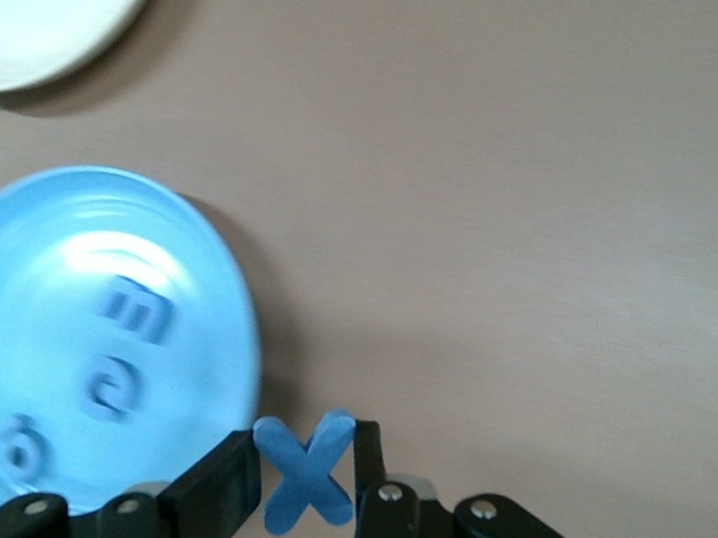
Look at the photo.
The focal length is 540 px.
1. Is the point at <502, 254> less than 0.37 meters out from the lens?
Yes
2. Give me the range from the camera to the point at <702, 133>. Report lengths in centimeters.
23.5 centimeters
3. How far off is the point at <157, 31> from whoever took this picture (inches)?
11.2 inches
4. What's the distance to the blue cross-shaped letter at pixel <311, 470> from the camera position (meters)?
0.145 meters
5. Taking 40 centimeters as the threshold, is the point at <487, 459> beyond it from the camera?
No
